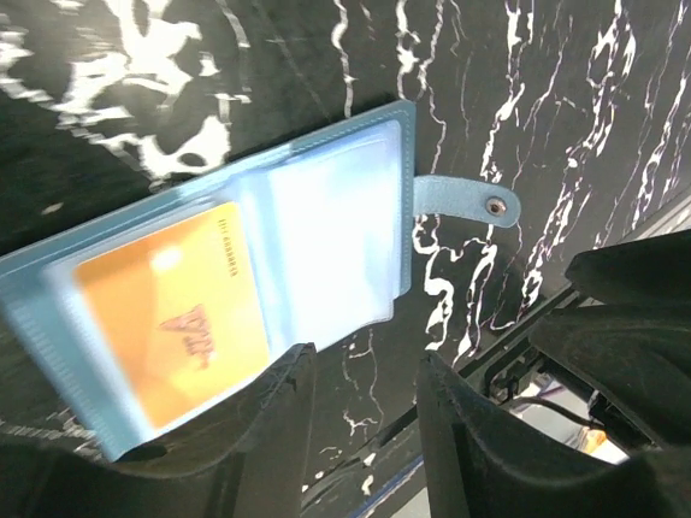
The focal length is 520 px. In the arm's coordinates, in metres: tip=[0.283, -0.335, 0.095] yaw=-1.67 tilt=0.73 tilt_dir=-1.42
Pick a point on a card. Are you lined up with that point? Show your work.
Card: pixel (178, 319)
Going straight down, the gripper lands at: (242, 251)
Error right in the picture ≈ -0.028 m
Error up in the picture ≈ -0.018 m
Picture right, in the arm's axes = (cos(yaw), sin(yaw)) = (cos(-1.67), sin(-1.67)) = (-0.099, -0.995)
Picture up, in the arm's axes = (-sin(yaw), cos(yaw)) = (0.995, -0.099)
Move = error right × picture right + error up × picture up = -0.028 × (-0.099, -0.995) + (-0.018) × (0.995, -0.099) = (-0.015, 0.030) m
Target = tip + move = (0.283, -0.335) + (-0.015, 0.030) = (0.268, -0.305) m
Distance to move = √((-0.015)² + 0.030²) = 0.034 m
Lined up (within 0.02 m)? 0.034 ≥ 0.02, so no
